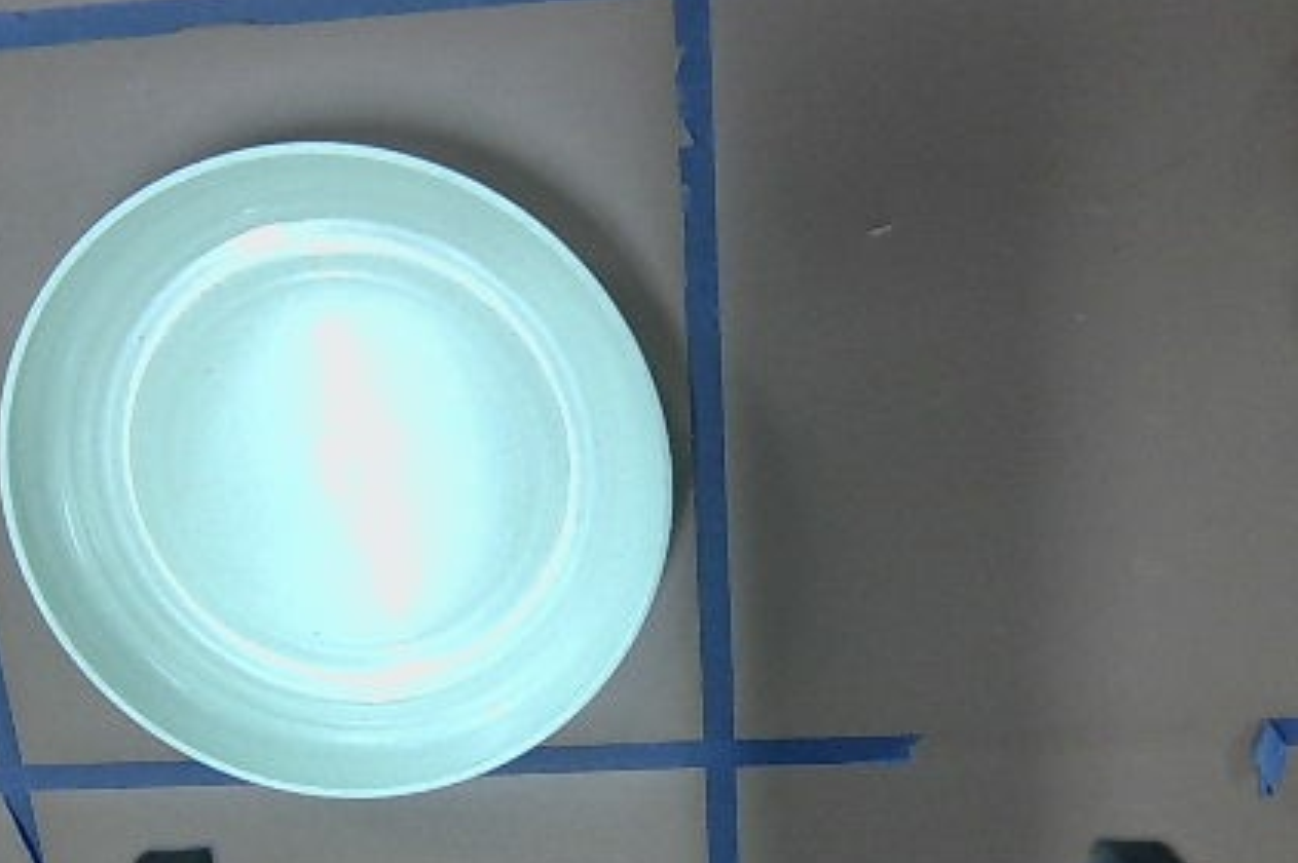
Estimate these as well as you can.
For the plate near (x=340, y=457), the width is 0.196 m.
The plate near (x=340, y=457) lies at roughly 0.432 m from the camera.
